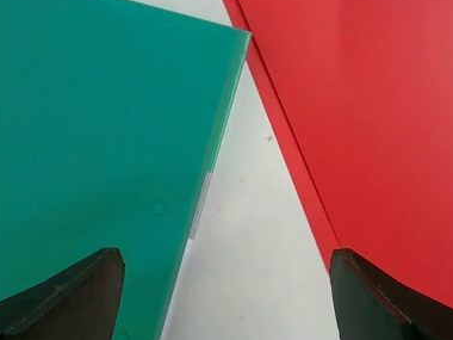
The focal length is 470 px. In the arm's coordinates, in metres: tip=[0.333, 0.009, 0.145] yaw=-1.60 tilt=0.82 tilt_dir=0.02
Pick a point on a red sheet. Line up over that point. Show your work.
Red sheet: pixel (436, 53)
Spot straight below the gripper: (246, 219)
Gap right in the picture ≈ 0.113 m
Gap up in the picture ≈ 0.099 m
Picture right, in the arm's axes = (cos(yaw), sin(yaw)) = (cos(-1.60), sin(-1.60)) = (-0.029, -1.000)
Picture up, in the arm's axes = (-sin(yaw), cos(yaw)) = (1.000, -0.029)
Move = gap right * picture right + gap up * picture up = 0.113 * (-0.029, -1.000) + 0.099 * (1.000, -0.029) = (0.096, -0.116) m
New position = tip + move = (0.333, 0.009) + (0.096, -0.116) = (0.429, -0.107) m
Length of the move = sqrt(0.096^2 + (-0.116)^2) = 0.151 m
Lined up before moving (within 0.02 m)? 0.151 >= 0.02, so no
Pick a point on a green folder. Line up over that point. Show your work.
Green folder: pixel (42, 117)
Spot straight below the gripper: (246, 219)
Gap right in the picture ≈ -0.124 m
Gap up in the picture ≈ 0.064 m
Picture right, in the arm's axes = (cos(yaw), sin(yaw)) = (cos(-1.60), sin(-1.60)) = (-0.029, -1.000)
Picture up, in the arm's axes = (-sin(yaw), cos(yaw)) = (1.000, -0.029)
Move = gap right * picture right + gap up * picture up = -0.124 * (-0.029, -1.000) + 0.064 * (1.000, -0.029) = (0.068, 0.122) m
New position = tip + move = (0.333, 0.009) + (0.068, 0.122) = (0.401, 0.131) m
Length of the move = sqrt(0.068^2 + 0.122^2) = 0.140 m
Lined up before moving (within 0.02 m)? 0.140 >= 0.02, so no
